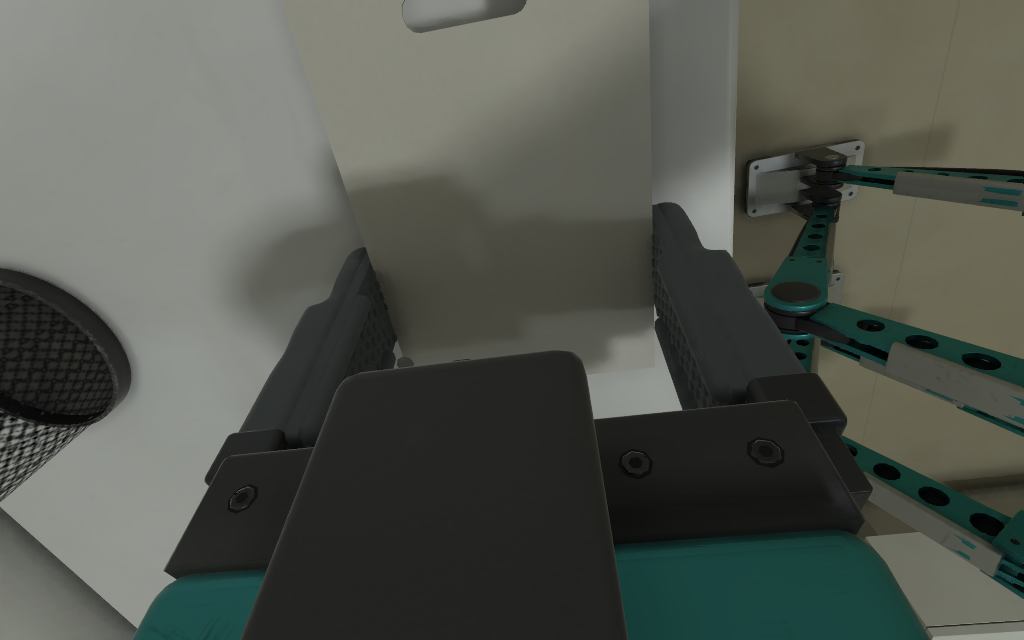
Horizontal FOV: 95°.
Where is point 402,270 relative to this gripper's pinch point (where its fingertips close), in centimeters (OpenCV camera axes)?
(-3.5, 0.4, -1.2)

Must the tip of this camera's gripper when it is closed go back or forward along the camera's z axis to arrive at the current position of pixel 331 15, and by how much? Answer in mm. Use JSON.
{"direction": "back", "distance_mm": 45}

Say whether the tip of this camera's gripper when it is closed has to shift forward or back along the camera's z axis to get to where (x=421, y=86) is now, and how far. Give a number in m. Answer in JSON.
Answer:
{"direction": "back", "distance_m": 0.038}

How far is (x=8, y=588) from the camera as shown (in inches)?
11.27

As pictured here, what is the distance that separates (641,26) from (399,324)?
0.11 metres

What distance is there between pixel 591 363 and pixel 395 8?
0.12 metres

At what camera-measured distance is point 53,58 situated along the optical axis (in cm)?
15.7

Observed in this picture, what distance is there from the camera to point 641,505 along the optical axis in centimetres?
6.2

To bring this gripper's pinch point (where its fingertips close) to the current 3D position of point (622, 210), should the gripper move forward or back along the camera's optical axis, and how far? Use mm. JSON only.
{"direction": "back", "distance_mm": 24}

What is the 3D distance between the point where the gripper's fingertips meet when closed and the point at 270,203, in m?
0.10

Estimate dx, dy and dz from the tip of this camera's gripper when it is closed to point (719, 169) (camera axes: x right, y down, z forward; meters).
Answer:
(0.073, -0.034, 0.010)

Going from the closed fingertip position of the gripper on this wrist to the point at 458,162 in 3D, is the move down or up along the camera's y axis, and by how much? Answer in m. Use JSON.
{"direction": "up", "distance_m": 0.024}

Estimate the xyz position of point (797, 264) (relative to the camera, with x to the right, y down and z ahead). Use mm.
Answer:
(408, -79, 669)

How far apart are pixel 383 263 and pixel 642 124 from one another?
8.4cm

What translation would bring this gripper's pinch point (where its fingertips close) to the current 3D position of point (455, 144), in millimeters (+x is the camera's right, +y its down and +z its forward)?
(-16, -28, -31)

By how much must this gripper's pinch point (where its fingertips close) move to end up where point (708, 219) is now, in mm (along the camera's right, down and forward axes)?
(73, -18, 19)

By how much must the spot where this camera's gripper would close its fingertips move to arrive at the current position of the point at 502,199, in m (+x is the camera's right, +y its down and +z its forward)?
(-0.004, -0.015, -0.024)

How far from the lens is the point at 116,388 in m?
0.22

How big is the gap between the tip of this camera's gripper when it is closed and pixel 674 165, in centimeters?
6.8

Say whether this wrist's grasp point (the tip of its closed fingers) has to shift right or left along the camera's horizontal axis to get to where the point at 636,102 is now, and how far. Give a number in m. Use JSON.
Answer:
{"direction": "right", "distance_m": 0.031}
